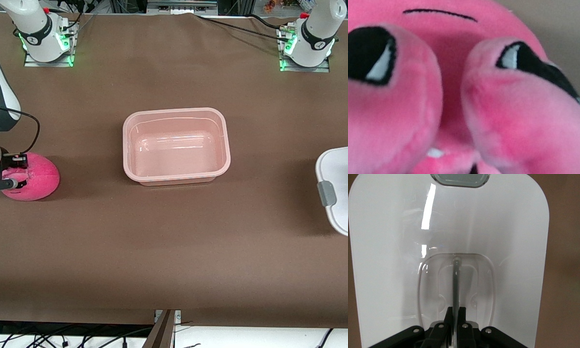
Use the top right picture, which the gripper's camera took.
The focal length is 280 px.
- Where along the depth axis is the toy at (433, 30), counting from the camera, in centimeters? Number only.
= 17.5
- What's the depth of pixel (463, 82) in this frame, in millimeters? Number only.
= 125
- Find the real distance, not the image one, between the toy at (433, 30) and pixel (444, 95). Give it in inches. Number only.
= 1.7
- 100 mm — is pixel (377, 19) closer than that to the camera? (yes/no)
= No.
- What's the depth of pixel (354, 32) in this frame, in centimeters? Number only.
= 12.0
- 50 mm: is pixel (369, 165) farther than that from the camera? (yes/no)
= Yes.
